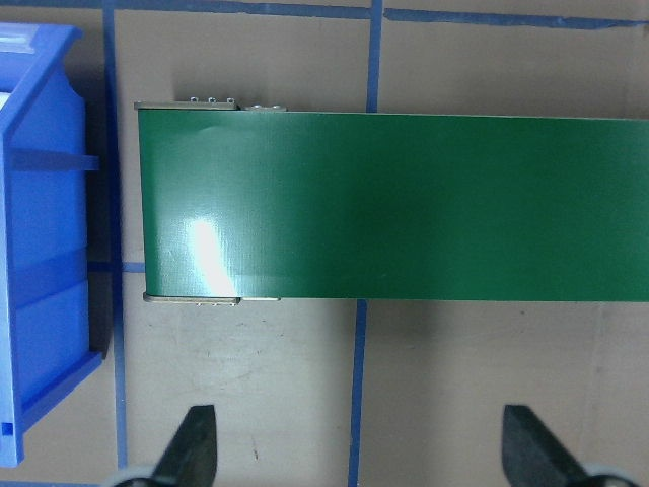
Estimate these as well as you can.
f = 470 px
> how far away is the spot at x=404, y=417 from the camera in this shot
Around 48.1cm
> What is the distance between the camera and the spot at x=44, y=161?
Around 34.8cm
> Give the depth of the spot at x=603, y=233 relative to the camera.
Around 38.3cm
